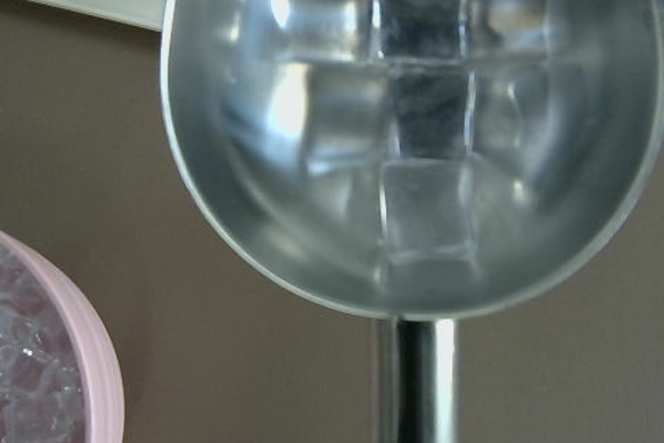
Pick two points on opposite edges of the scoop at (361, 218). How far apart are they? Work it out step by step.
Physical size ≈ 7.6 cm
Endpoints: (209, 218), (623, 218)
Apparent size = 623 − 209 = 414 px
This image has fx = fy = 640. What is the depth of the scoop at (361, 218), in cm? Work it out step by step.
Depth = focal length × physical size / apparent size = 640 × 7.6 / 414 = 11.7 cm
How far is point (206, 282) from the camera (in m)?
0.351
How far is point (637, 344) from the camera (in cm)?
32.3
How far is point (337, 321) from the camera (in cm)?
34.0
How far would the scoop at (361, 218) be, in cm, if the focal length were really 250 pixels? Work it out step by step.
Depth = focal length × physical size / apparent size = 250 × 7.6 / 414 = 4.6 cm
